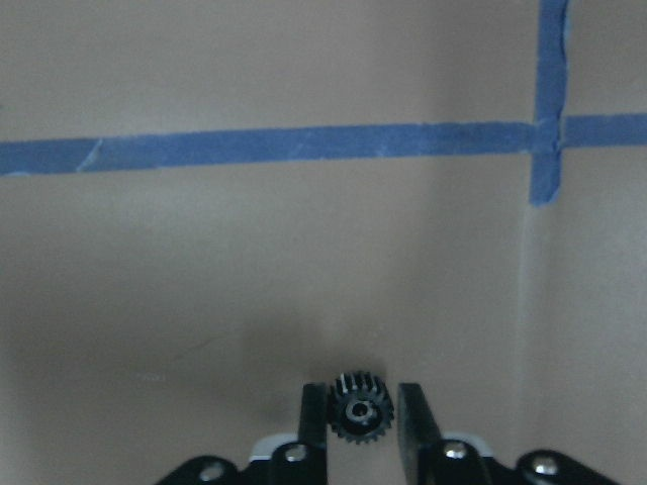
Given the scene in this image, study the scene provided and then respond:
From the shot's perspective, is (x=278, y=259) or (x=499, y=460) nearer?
(x=499, y=460)

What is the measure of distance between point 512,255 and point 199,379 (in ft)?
0.366

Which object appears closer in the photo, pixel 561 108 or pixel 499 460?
pixel 499 460

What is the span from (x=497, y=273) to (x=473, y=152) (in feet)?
0.134

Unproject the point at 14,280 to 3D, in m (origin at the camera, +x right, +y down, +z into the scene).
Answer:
(-0.098, 0.011, 0.146)

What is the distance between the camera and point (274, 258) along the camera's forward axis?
150mm

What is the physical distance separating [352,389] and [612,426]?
3.96 inches

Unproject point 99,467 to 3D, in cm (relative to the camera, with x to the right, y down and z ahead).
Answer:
(-7.8, 7.7, 16.2)

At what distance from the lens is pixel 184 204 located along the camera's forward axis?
145 millimetres

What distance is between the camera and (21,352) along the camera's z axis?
15.1 cm

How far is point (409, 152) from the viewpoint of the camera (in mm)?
145

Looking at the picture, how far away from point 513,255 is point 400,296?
39 mm

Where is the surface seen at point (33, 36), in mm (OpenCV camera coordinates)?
(-83, -59, 132)

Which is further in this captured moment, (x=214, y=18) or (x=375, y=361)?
(x=375, y=361)

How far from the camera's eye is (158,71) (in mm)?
136

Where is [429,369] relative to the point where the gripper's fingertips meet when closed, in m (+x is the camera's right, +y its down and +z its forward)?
(0.023, -0.014, 0.001)

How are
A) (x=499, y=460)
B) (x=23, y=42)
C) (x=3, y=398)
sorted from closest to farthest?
(x=499, y=460) < (x=23, y=42) < (x=3, y=398)

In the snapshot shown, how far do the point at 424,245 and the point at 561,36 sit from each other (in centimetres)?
7.5

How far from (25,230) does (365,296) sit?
0.108 m

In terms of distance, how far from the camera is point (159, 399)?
15.8 centimetres

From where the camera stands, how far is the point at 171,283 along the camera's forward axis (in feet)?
0.491

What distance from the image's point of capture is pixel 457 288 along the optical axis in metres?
0.156

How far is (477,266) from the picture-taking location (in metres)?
0.155

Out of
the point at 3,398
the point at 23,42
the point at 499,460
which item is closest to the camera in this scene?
the point at 499,460

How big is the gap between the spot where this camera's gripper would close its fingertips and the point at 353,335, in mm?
27

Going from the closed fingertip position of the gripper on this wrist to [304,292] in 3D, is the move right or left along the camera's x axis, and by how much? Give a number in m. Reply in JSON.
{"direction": "left", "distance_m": 0.019}
